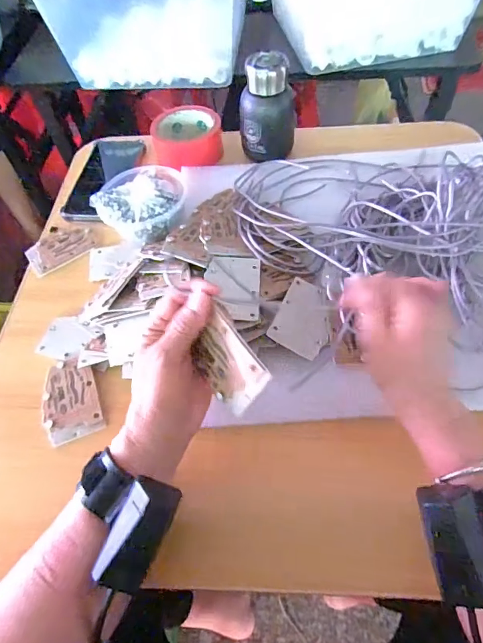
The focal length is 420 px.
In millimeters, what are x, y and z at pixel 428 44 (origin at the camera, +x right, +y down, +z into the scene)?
(299, -444, 675)

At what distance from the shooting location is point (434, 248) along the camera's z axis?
0.447m

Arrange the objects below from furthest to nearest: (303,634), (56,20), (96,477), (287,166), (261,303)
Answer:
(303,634) > (56,20) > (287,166) > (261,303) > (96,477)

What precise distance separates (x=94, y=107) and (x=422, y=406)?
0.948 meters

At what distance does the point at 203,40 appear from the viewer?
2.236 ft

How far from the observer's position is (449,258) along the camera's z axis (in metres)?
0.438

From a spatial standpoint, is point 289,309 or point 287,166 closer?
point 289,309

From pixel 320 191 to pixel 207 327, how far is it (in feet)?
0.982

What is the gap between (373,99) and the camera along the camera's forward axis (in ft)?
3.344

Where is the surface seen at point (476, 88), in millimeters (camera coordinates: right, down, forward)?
(1041, -1035, 1875)

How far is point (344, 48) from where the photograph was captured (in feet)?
2.170

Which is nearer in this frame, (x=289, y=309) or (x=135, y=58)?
(x=289, y=309)

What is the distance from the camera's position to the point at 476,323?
40.8cm

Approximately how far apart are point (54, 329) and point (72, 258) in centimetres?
10.8

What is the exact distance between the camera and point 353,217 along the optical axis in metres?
0.493

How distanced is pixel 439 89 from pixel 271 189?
1.535 ft

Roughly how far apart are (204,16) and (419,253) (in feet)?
1.755

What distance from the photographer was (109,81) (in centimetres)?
69.2

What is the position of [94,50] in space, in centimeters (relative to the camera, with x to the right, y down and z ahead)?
(-23.8, -43.9, 68.5)

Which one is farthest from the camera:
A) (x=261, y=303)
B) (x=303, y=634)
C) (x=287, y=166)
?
(x=303, y=634)

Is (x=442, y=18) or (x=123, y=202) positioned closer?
(x=123, y=202)

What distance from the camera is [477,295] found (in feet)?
1.393

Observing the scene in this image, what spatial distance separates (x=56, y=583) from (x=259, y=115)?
53.9 centimetres
